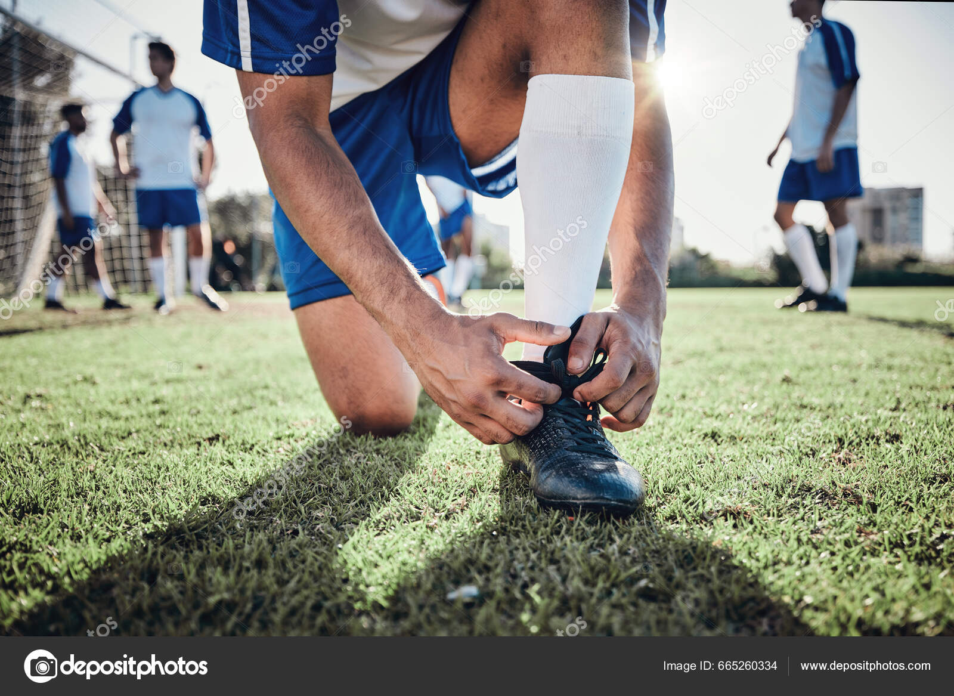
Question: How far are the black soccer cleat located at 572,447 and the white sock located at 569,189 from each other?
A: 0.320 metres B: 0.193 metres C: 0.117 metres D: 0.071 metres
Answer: A

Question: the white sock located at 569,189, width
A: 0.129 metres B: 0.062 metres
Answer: A

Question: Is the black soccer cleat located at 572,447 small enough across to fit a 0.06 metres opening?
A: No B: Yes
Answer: A

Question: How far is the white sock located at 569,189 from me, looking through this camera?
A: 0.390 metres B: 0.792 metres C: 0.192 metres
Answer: B

